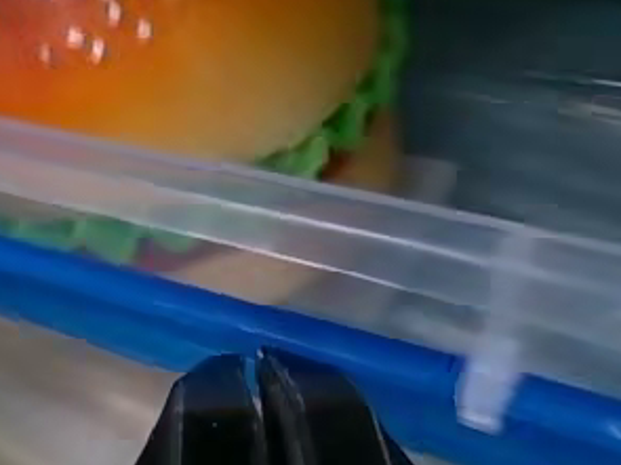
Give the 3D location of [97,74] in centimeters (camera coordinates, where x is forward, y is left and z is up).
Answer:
(13.8, 3.5, 2.6)

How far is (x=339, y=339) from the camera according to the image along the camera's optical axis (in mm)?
103

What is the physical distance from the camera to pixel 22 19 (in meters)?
0.14

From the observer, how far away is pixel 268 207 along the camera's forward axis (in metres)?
0.10

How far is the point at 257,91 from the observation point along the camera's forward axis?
0.15m

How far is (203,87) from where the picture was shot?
0.466 feet

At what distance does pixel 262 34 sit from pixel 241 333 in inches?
2.28

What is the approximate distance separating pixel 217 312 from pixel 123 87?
0.154 ft

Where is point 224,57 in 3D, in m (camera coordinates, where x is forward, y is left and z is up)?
(0.142, 0.015, 0.029)

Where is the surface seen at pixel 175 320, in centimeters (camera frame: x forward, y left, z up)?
(11.8, 1.9, -1.3)

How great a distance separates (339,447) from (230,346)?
42mm

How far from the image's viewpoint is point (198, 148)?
0.15 m

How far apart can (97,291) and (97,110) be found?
0.03m

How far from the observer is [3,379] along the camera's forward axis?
19.6 cm

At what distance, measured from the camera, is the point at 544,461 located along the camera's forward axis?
3.77 inches

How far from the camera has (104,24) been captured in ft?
0.45
